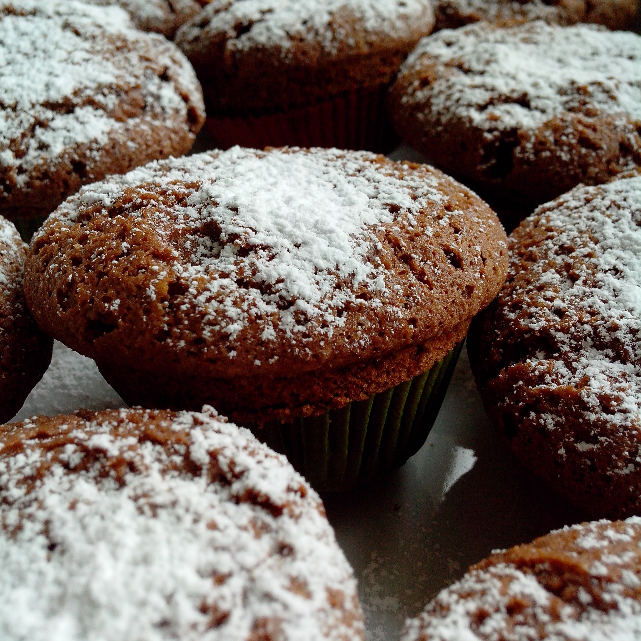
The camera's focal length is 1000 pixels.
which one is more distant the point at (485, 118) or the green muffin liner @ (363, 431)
the point at (485, 118)
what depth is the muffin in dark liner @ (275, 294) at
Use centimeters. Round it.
14 centimeters
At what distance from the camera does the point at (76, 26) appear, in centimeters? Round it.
20 centimeters
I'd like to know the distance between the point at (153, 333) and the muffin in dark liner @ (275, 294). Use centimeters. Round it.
2 centimeters
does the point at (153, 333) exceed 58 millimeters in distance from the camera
yes
